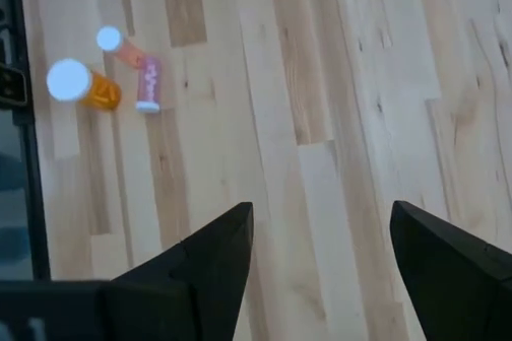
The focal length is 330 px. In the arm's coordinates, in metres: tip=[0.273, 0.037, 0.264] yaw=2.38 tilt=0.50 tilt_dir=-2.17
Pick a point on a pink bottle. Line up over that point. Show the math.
Pink bottle: at (147, 106)
Where the gripper would land: (324, 208)
Error right in the picture ~ -0.202 m
Error up in the picture ~ 0.118 m
Picture right, in the arm's axes = (cos(yaw), sin(yaw)) = (cos(2.38), sin(2.38)) = (-0.724, 0.690)
Picture up, in the arm's axes = (-sin(yaw), cos(yaw)) = (-0.690, -0.724)
Move = error right * picture right + error up * picture up = -0.202 * (-0.724, 0.690) + 0.118 * (-0.690, -0.724) = (0.065, -0.225) m
Goal = tip + move = (0.273, 0.037) + (0.065, -0.225) = (0.338, -0.188) m
Distance to move = sqrt(0.065**2 + (-0.225)**2) = 0.234 m
Lined up before moving (within 0.02 m)? 0.234 >= 0.02, so no
